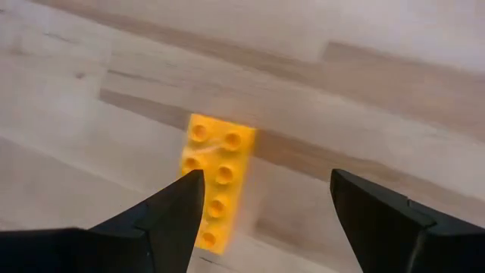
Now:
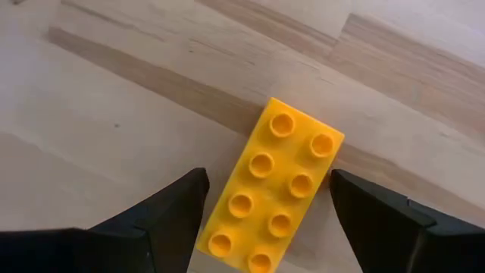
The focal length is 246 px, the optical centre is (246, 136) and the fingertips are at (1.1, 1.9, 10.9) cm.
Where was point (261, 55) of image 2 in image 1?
[256, 87]
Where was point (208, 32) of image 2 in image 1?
[211, 75]
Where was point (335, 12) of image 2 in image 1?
[311, 42]
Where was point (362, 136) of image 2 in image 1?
[350, 144]
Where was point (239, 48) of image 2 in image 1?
[236, 84]
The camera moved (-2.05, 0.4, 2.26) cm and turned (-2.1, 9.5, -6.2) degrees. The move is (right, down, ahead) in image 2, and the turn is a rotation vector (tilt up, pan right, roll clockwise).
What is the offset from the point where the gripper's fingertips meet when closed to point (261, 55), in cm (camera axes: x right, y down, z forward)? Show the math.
In image 1: (256, 87)
Lens distortion: small
Corrected for the turn = (256, 87) rotated by (2.1, -9.5, 6.2) degrees = (221, 76)
Disparity in x = 221 - 261 = -40 px
Pixels from centre = 221 - 246 = -25 px
Depth = (focal length * move right - pixels from centre * move ahead) / disparity = (246 * (-2.05) - (-25) * 2.26) / (-40) = (-504.3 - (-56.5)) / (-40) = -447.8 / (-40) = 11.2 cm
Right of the camera = (x - centre x) * depth / focal length = (261 - 246) * 11.2 / 246 = 0.7 cm
Down from the camera = (y - centre y) * depth / focal length = (55 - 136) * 11.2 / 246 = -3.7 cm
From the fingertips = (right, down, depth) - fingertips = (0.7, -3.7, 11.2) - (1.1, 1.9, 10.9) = (-0.4, -5.6, 0.3) cm
Between the fingers? no
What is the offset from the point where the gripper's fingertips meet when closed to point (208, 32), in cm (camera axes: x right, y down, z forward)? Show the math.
In image 1: (211, 75)
Lens distortion: small
Corrected for the turn = (211, 75) rotated by (2.1, -9.5, 6.2) degrees = (175, 57)
Disparity in x = 175 - 208 = -33 px
Pixels from centre = 175 - 246 = -71 px
Depth = (focal length * move right - pixels from centre * move ahead) / disparity = (246 * (-2.05) - (-71) * 2.26) / (-33) = (-504.3 - (-160.46)) / (-33) = -343.84 / (-33) = 10.4 cm
Right of the camera = (x - centre x) * depth / focal length = (208 - 246) * 10.4 / 246 = -1.6 cm
Down from the camera = (y - centre y) * depth / focal length = (32 - 136) * 10.4 / 246 = -4.4 cm
From the fingertips = (right, down, depth) - fingertips = (-1.6, -4.4, 10.4) - (1.1, 1.9, 10.9) = (-2.7, -6.3, -0.5) cm
Between the fingers? no
